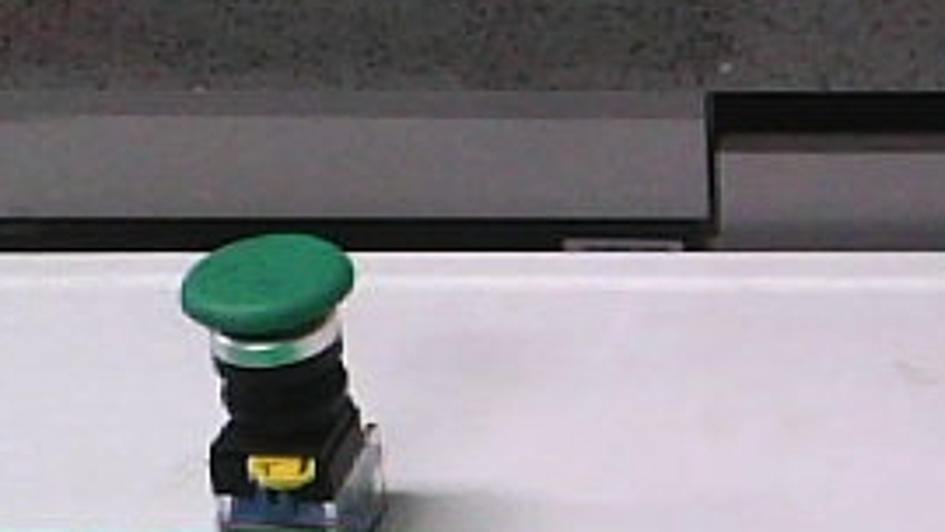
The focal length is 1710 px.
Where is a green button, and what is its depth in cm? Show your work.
Location: (278, 285)
Edges: (183, 287), (348, 287)
Apparent size = 348 - 183 = 165 px
True size: about 3.6 cm
Depth = focal length * true size / apparent size = 1710 * 3.6 / 165 = 37.3 cm
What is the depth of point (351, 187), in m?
0.557
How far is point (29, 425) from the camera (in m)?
0.478
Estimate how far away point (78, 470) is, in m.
0.457
